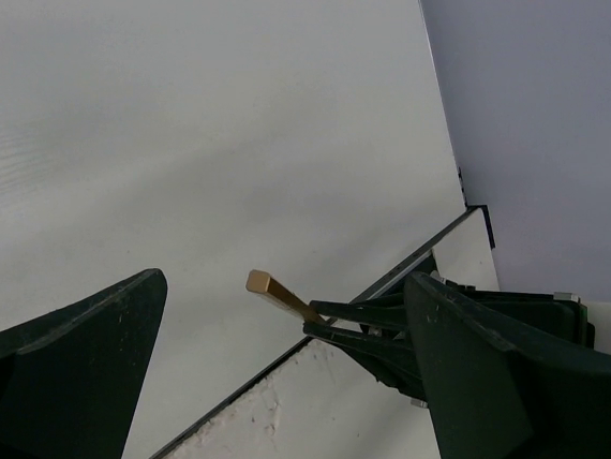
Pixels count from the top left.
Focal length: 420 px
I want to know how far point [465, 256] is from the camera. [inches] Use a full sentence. Measured from the camera, point [465, 256] is 30.5 inches away.
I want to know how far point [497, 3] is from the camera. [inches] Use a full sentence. Measured from the camera, point [497, 3] is 26.0 inches away.
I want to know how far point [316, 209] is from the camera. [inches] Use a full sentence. Measured from the camera, point [316, 209] is 21.3 inches away.
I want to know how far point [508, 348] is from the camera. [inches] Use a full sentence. Measured from the camera, point [508, 348] is 3.1 inches away.
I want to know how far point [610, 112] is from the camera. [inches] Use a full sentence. Measured from the camera, point [610, 112] is 24.3 inches away.
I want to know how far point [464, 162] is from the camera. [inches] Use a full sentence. Measured from the camera, point [464, 162] is 31.8 inches away.
